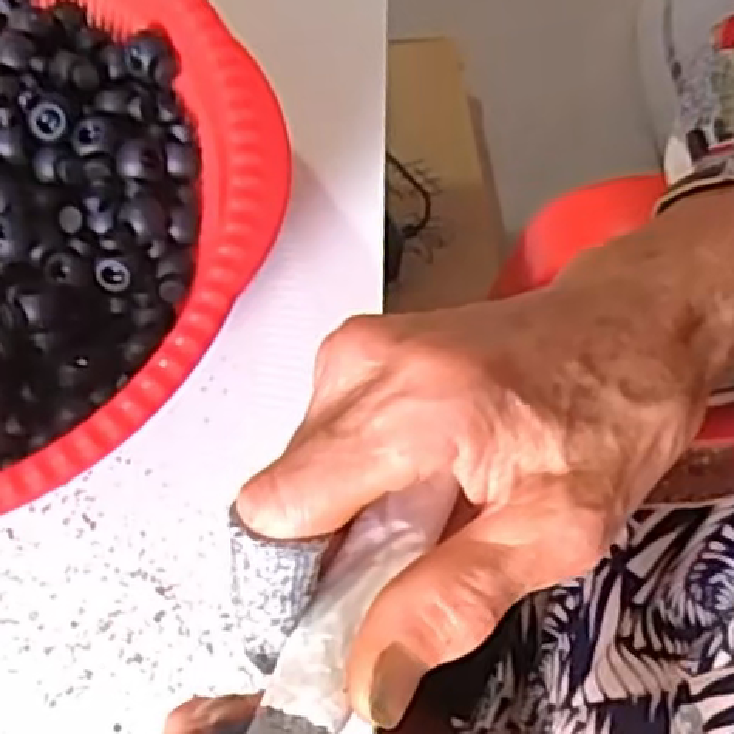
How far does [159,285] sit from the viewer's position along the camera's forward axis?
0.343m

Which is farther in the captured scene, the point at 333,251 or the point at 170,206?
the point at 333,251

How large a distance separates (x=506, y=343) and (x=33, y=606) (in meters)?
0.196

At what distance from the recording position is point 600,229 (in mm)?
466

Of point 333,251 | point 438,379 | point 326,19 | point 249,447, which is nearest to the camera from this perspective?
point 438,379

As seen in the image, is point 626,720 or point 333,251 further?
point 333,251

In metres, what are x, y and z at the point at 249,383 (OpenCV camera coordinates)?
(-0.044, 0.006, 0.388)

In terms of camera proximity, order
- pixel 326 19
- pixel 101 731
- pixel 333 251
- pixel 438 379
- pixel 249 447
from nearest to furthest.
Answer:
pixel 438 379
pixel 101 731
pixel 249 447
pixel 333 251
pixel 326 19

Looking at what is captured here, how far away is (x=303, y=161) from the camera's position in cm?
43.4

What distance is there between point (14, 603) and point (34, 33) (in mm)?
194

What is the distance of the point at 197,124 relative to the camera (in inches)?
13.90

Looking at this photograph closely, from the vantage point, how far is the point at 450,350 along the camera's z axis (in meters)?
0.225

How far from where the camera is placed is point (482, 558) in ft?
0.747

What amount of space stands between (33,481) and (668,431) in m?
0.156

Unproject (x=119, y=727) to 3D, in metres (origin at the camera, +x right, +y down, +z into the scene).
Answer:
(-0.080, 0.118, 0.325)

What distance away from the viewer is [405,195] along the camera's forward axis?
948 mm

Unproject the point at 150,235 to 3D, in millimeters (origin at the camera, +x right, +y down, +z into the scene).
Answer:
(-70, -42, 341)

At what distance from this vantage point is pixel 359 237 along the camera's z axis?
429mm

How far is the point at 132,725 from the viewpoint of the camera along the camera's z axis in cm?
32.6

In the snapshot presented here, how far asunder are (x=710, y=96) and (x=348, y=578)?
0.203m

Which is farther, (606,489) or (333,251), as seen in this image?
(333,251)

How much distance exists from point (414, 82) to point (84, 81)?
28.46 inches

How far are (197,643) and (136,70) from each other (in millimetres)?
193
